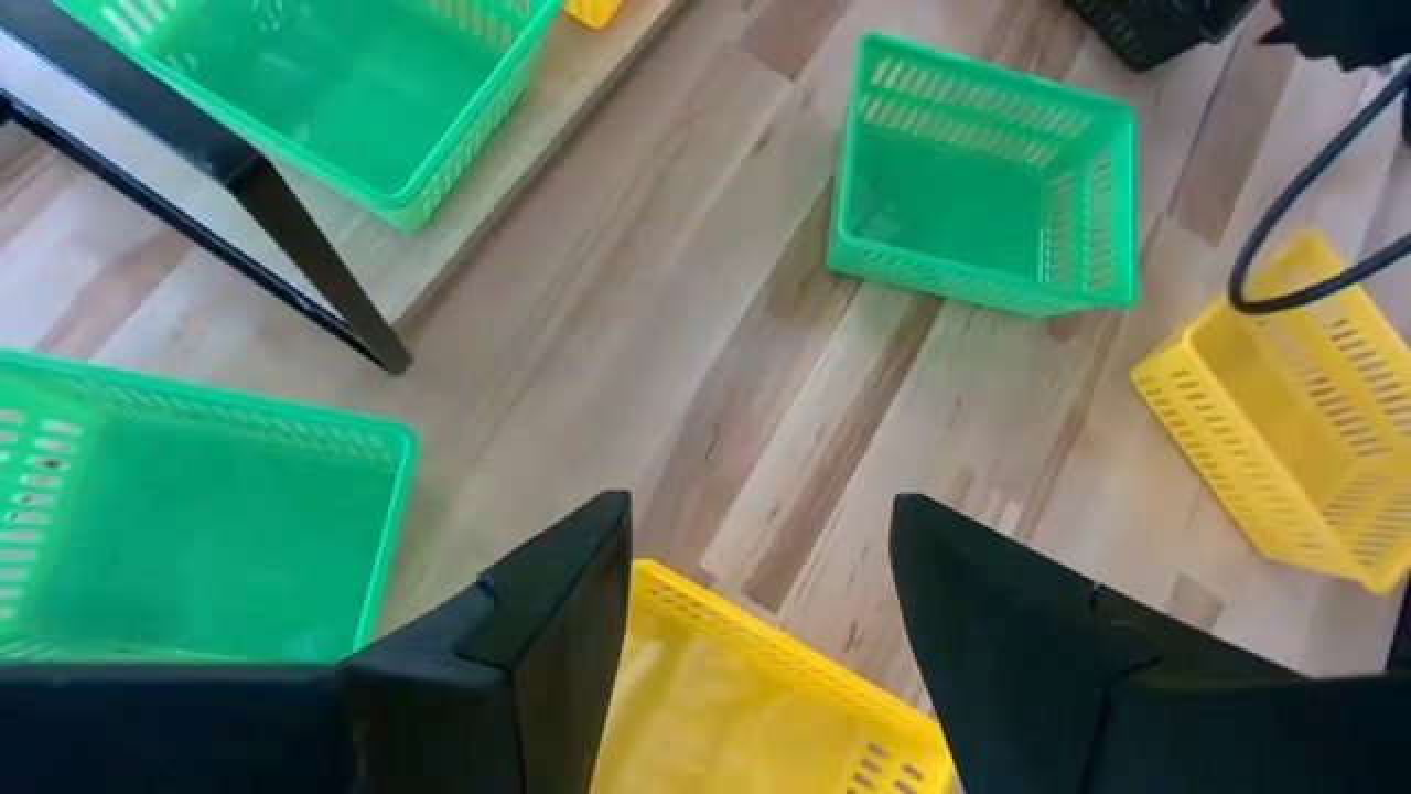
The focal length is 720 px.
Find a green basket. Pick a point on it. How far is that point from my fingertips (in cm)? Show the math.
Where the fingertips would meet: pixel (776, 528), depth ≈ 11.0 cm
Green basket: pixel (986, 190), depth ≈ 40.0 cm
Forward = object depth - fingertip depth = 40.0 - 11.0 = 29.0 cm
Right of the fingertips ≈ 14.5 cm
Down from the fingertips ≈ -13.9 cm
Distance = √(forward² + right² + down²) = √(29.0² + 14.5² + (-13.9)²) = 35.3 cm
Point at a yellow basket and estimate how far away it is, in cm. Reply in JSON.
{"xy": [1275, 393], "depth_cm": 41.0}
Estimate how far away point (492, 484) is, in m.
0.320
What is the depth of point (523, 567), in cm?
7.8
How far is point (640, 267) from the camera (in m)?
0.353
